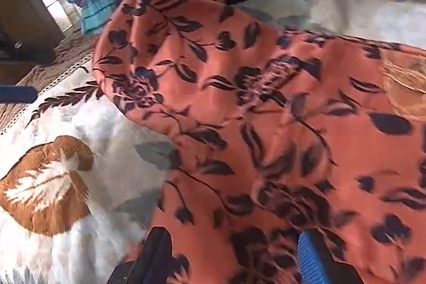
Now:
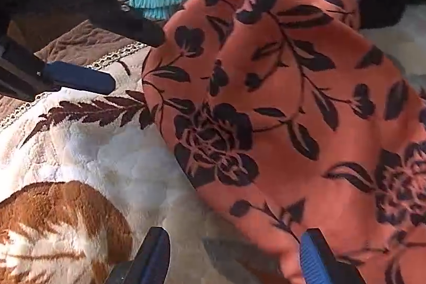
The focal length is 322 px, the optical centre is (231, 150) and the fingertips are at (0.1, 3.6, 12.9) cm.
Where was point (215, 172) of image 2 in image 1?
[135, 103]
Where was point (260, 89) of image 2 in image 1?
[158, 52]
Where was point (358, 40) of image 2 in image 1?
[213, 5]
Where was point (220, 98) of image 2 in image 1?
[136, 64]
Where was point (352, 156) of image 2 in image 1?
[217, 73]
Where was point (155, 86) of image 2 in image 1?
[99, 69]
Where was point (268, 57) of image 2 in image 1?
[159, 32]
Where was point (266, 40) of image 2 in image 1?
[154, 22]
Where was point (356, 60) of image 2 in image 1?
[216, 17]
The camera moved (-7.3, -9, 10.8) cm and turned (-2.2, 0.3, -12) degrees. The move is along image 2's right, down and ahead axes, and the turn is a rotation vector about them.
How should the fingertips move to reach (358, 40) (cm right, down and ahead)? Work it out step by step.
Match in image 1: (213, 5)
Lens distortion: too large to triangulate
Depth by eye ≈ 19.2 cm
Right of the camera ≈ 8.3 cm
Down from the camera ≈ -7.2 cm
From the fingertips = (right, down, depth) - fingertips = (8.3, -7.2, 19.2) - (0.1, 3.6, 12.9) = (8.2, -10.8, 6.3) cm
Between the fingers? no
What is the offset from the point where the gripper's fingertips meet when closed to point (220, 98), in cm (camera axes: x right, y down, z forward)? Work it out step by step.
Match in image 1: (136, 64)
Lens distortion: too large to triangulate
Depth by eye ≈ 19.9 cm
Right of the camera = (x - centre x) · depth / focal length = (220 - 231) · 19.9 / 322 = -0.7 cm
Down from the camera = (y - centre y) · depth / focal length = (98 - 150) · 19.9 / 322 = -3.2 cm
From the fingertips = (right, down, depth) - fingertips = (-0.7, -3.2, 19.9) - (0.1, 3.6, 12.9) = (-0.8, -6.8, 7.0) cm
Between the fingers? no
